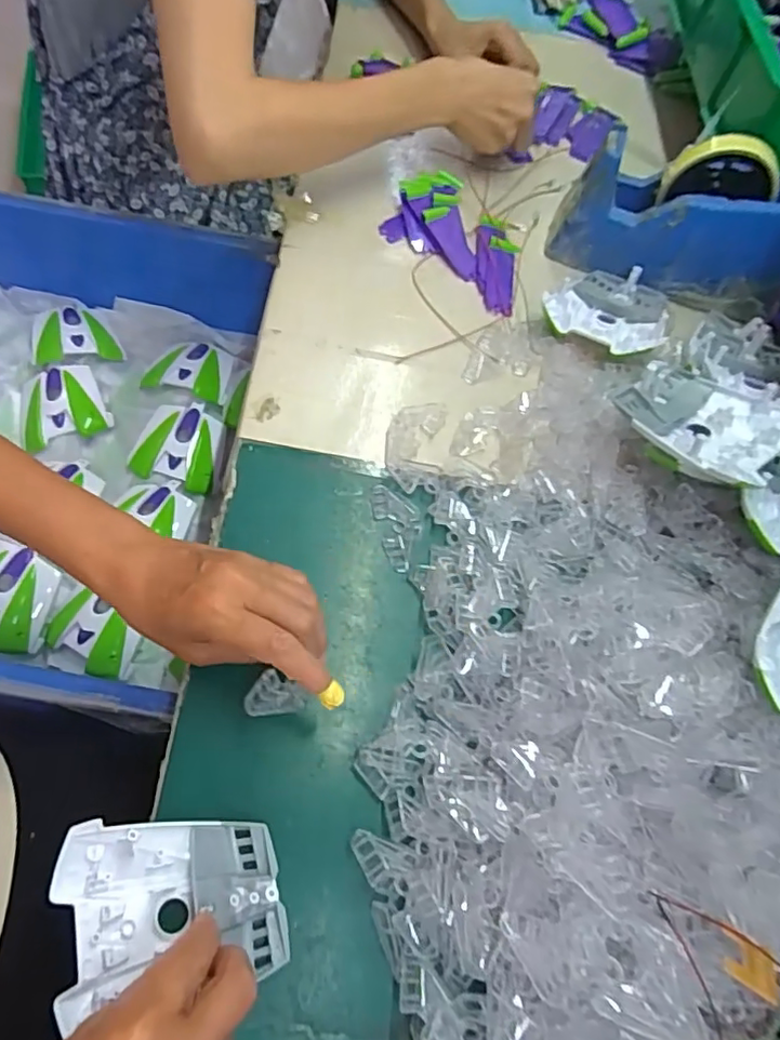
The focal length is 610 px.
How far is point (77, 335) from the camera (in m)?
0.685
